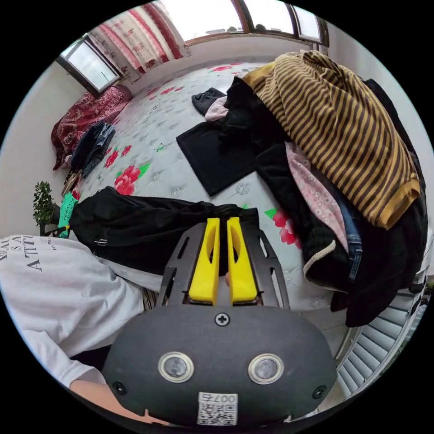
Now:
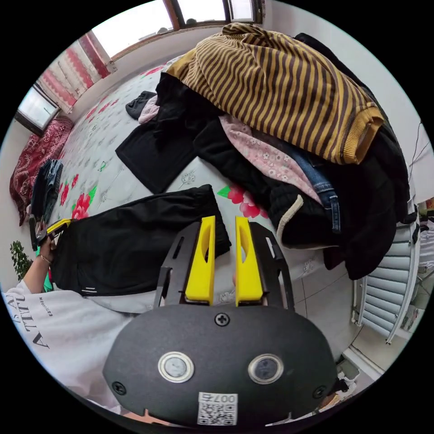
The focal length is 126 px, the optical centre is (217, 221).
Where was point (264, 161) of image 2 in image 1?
[314, 199]
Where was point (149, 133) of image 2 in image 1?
[214, 132]
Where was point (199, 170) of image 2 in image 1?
[254, 185]
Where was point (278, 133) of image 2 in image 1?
[333, 178]
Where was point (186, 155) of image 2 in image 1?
[246, 167]
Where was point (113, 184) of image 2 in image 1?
[168, 168]
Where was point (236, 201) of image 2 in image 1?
[279, 225]
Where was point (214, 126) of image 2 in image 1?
[278, 150]
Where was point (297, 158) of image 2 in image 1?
[342, 206]
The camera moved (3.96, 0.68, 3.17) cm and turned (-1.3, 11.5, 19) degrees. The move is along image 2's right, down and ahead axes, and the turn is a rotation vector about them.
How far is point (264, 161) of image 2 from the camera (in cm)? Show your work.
In image 1: (314, 199)
Lens distortion: too large to triangulate
Estimated depth ≈ 20.9 cm
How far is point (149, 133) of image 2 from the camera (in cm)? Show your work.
In image 1: (214, 132)
Lens distortion: too large to triangulate
Estimated depth ≈ 33.3 cm
